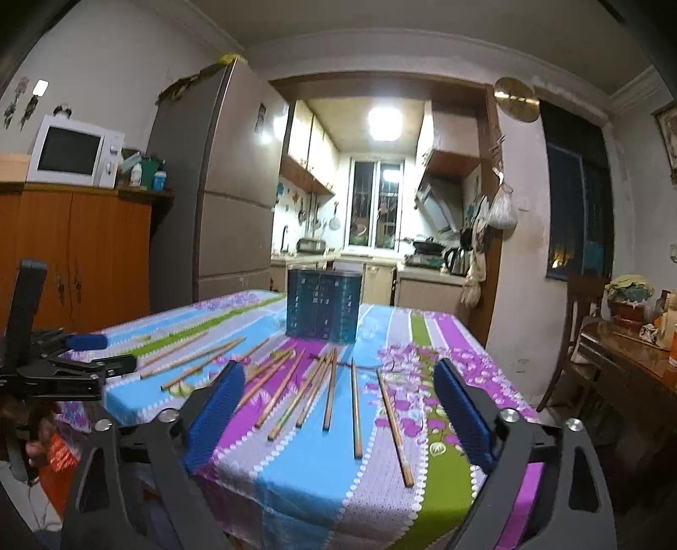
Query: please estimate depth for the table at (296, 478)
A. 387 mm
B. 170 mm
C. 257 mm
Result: B.
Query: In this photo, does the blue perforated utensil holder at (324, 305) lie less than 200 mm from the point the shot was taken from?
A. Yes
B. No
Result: B.
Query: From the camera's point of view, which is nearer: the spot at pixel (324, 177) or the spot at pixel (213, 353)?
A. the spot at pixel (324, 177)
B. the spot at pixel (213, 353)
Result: B.
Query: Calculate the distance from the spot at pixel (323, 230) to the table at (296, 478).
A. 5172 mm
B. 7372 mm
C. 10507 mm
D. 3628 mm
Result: D.
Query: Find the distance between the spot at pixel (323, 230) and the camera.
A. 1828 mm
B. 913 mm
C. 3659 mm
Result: C.
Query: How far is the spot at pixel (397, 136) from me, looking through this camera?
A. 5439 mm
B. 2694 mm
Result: B.
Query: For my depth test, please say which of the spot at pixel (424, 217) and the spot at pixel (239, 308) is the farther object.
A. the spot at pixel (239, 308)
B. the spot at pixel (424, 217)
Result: B.
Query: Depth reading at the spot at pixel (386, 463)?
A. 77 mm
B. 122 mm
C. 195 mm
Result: C.
